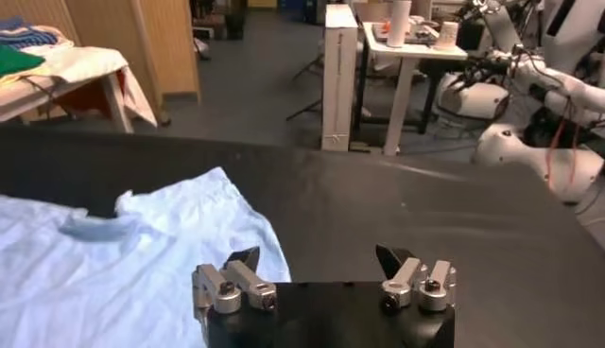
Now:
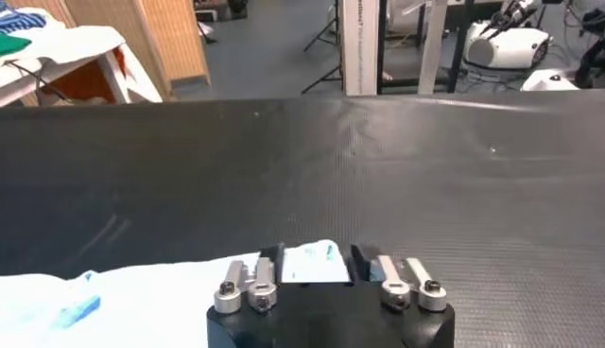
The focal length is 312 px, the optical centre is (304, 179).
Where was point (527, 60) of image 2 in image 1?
[489, 111]
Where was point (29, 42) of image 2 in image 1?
[43, 60]
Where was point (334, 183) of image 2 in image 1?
[287, 219]
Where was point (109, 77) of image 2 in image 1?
[109, 94]
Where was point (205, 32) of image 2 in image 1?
[200, 49]
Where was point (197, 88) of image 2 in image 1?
[187, 103]
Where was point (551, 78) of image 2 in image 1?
[503, 132]
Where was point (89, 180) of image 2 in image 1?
[103, 198]
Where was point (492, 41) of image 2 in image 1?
[460, 92]
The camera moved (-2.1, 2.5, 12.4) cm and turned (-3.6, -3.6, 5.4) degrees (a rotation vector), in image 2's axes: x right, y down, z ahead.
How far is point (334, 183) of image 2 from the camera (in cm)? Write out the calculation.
Same point in image 1: (287, 219)
Lens distortion: small
Corrected for the turn = (287, 219) rotated by (3.6, 3.6, -5.4) degrees = (310, 200)
Parallax in x = 310 - 334 = -24 px
Pixels from centre = 310 - 304 = 6 px
Depth = (focal length * move right - pixels from centre * move ahead) / parallax = (312 * (-2.1) - 6 * 12.4) / (-24) = (-655.2 - 74.4) / (-24) = -729.6 / (-24) = 30.4 cm
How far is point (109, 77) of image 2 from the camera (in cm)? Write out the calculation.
Same point in image 1: (109, 94)
Lens distortion: small
Corrected for the turn = (109, 94) rotated by (3.6, 3.6, -5.4) degrees = (124, 94)
Parallax in y = 94 - 77 = 17 px
Pixels from centre = 94 - 179 = -85 px
Depth = (focal length * move down - pixels from centre * move ahead) / parallax = (312 * 2.5 - (-85) * 12.4) / 17 = (780 - (-1054)) / 17 = 1834 / 17 = 107.9 cm
